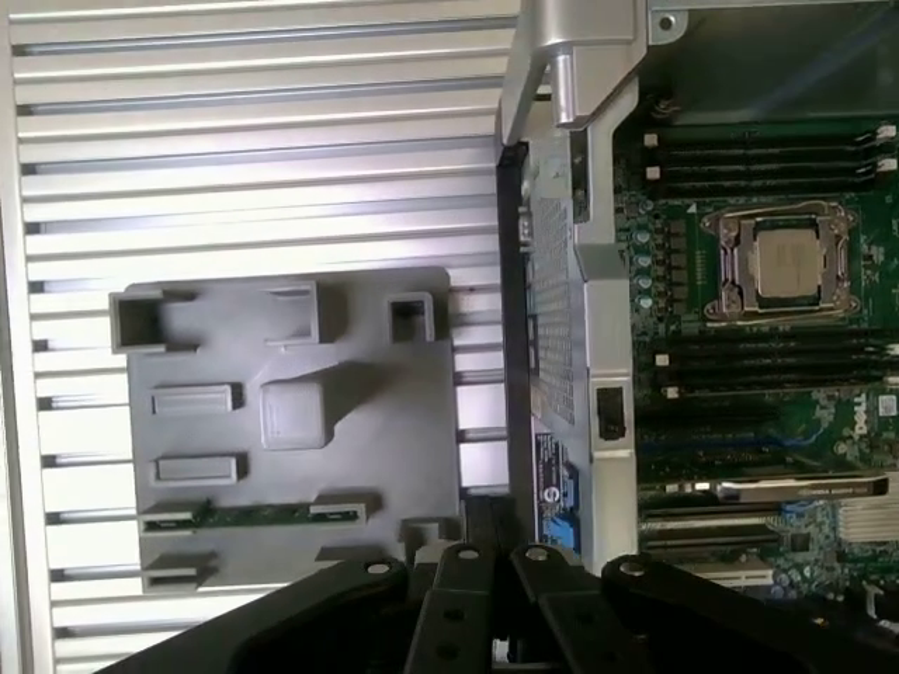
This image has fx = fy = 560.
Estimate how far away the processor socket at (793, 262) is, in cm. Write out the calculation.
Actual size ≈ 8.1 cm
Edge pixels: (719, 267), (847, 259)
Size in pixels = √((847 − 719)² + (267 − 259)²) = 128 px
Distance = focal length × actual size / size in pixels = 560 × 8.1 / 128 = 35.4 cm
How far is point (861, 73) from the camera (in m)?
0.292
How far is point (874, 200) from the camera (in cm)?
35.2
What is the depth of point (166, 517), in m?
0.346
